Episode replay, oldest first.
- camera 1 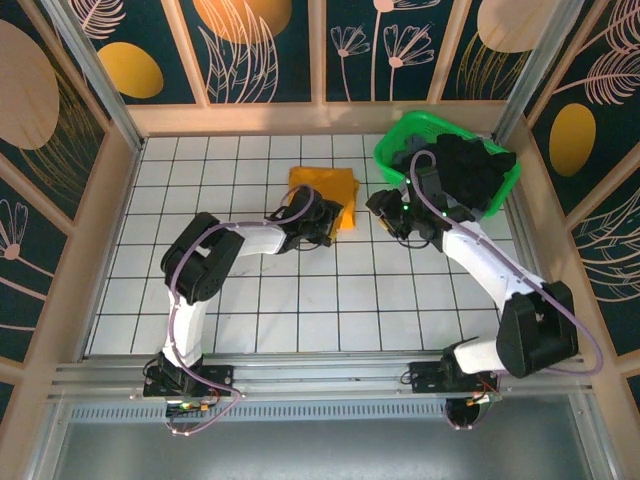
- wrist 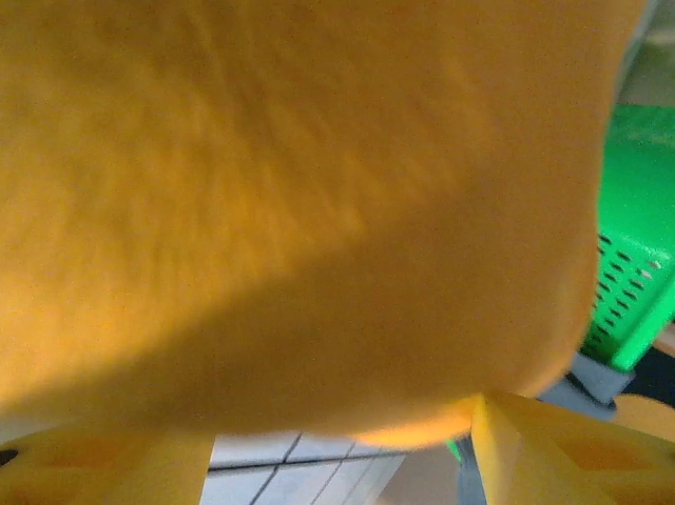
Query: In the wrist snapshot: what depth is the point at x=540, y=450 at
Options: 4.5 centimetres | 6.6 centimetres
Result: 6.6 centimetres
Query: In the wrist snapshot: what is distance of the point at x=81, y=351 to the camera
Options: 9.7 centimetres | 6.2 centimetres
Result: 6.2 centimetres
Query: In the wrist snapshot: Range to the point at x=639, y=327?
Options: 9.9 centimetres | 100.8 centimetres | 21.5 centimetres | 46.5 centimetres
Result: 21.5 centimetres
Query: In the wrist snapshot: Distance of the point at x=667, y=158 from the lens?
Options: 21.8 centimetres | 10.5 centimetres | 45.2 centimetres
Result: 21.8 centimetres
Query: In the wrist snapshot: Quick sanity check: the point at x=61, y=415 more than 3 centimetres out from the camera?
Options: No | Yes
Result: Yes
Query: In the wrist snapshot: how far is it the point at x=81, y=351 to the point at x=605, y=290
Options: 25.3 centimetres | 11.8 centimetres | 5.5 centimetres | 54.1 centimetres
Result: 25.3 centimetres
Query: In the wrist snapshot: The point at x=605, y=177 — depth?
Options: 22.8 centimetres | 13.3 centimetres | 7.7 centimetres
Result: 22.8 centimetres
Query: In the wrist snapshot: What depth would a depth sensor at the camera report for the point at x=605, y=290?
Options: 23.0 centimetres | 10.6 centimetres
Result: 23.0 centimetres
